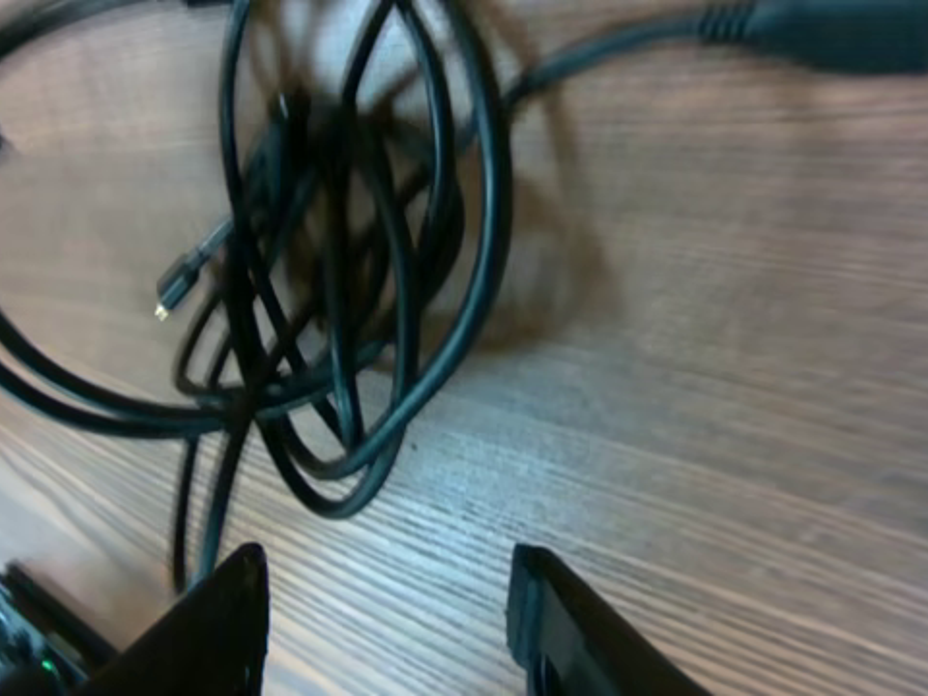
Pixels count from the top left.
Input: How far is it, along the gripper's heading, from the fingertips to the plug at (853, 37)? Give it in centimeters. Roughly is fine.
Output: 7 cm
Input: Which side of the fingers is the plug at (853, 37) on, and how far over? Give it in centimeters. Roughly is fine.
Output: right by 9 cm
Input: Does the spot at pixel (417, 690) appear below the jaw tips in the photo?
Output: yes
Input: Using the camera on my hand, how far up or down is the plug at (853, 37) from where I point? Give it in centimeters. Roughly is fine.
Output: up by 8 cm
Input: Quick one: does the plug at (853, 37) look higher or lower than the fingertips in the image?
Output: higher
